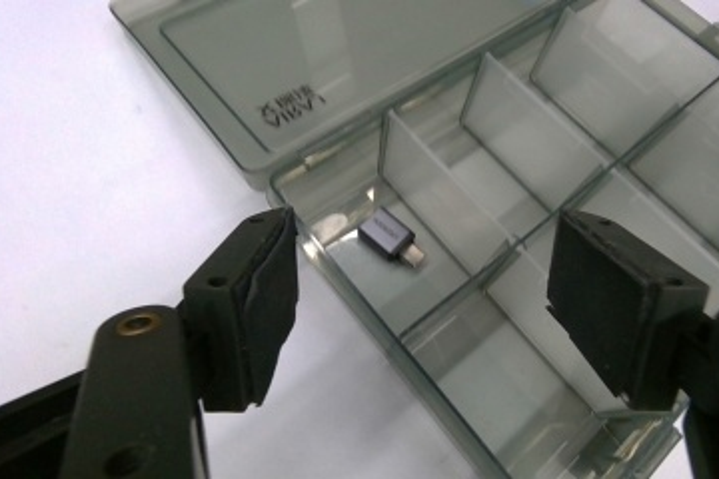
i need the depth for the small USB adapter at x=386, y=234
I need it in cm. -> I'd say 16.8 cm.
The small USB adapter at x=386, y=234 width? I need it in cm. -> Best guess: 1.4 cm.
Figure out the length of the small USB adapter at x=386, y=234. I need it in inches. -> Approximately 1.0 in.
